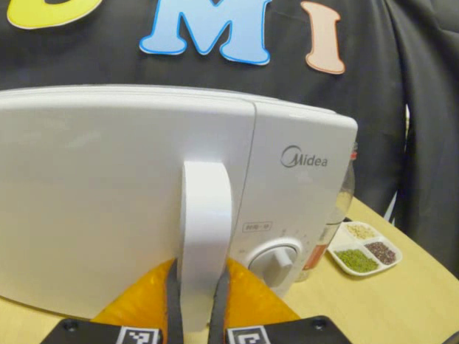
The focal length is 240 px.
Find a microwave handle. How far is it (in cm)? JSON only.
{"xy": [206, 225], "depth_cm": 10.2}
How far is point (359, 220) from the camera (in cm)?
42.9
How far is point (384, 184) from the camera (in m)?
0.729
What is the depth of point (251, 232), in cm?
14.0
